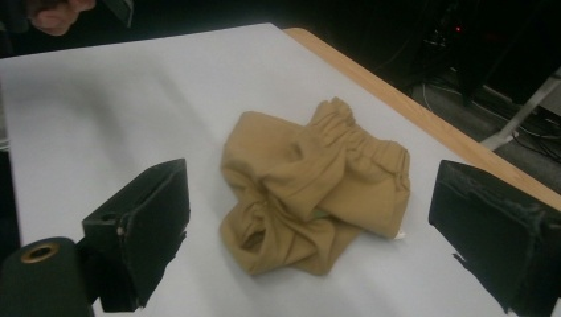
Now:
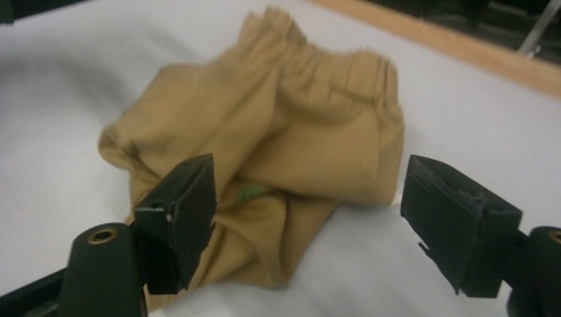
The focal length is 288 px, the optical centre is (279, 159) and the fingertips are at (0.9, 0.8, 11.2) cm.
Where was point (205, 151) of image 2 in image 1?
[307, 189]
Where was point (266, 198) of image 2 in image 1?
[323, 220]
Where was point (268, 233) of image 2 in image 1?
[325, 240]
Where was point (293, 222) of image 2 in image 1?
[337, 237]
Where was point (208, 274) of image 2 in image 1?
[287, 258]
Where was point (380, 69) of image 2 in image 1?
[401, 155]
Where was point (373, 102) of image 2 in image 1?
[394, 174]
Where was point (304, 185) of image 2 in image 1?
[349, 217]
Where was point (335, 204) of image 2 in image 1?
[360, 231]
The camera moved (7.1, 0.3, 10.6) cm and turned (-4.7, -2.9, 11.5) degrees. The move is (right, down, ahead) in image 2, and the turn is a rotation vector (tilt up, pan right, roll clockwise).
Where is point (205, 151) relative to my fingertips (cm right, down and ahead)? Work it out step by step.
Match in image 1: (307, 189)
Lens distortion: small
Corrected for the turn = (307, 189) rotated by (4.7, 2.9, -11.5) degrees = (325, 158)
Shift in x = 325 − 205 = 120 px
Pixels from centre = 325 − 279 = 46 px
Depth = (focal length × move right − pixels from centre × move ahead) / shift = (288 × 7.1 − 46 × 10.6) / 120 = (2044.8 − 487.6) / 120 = 1557.2 / 120 = 13.0 cm
Right of the camera = (x − centre x) × depth / focal length = (205 − 279) × 13.0 / 288 = -3.3 cm
Down from the camera = (y − centre y) × depth / focal length = (151 − 159) × 13.0 / 288 = -0.4 cm
From the fingertips = (right, down, depth) − fingertips = (-3.3, -0.4, 13.0) − (0.9, 0.8, 11.2) = (-4.2, -1.2, 1.8) cm
If I closed now, would that point be between the fingertips? no
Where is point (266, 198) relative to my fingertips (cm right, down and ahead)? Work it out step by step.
Match in image 1: (323, 220)
Lens distortion: small
Corrected for the turn = (323, 220) rotated by (4.7, 2.9, -11.5) degrees = (346, 185)
Shift in x = 346 − 266 = 80 px
Pixels from centre = 346 − 279 = 67 px
Depth = (focal length × move right − pixels from centre × move ahead) / shift = (288 × 7.1 − 67 × 10.6) / 80 = (2044.8 − 710.2) / 80 = 1334.6 / 80 = 16.7 cm
Right of the camera = (x − centre x) × depth / focal length = (266 − 279) × 16.7 / 288 = -0.8 cm
Down from the camera = (y − centre y) × depth / focal length = (198 − 159) × 16.7 / 288 = 2.3 cm
From the fingertips = (right, down, depth) − fingertips = (-0.8, 2.3, 16.7) − (0.9, 0.8, 11.2) = (-1.7, 1.5, 5.5) cm
If I closed now, would that point be between the fingertips? no
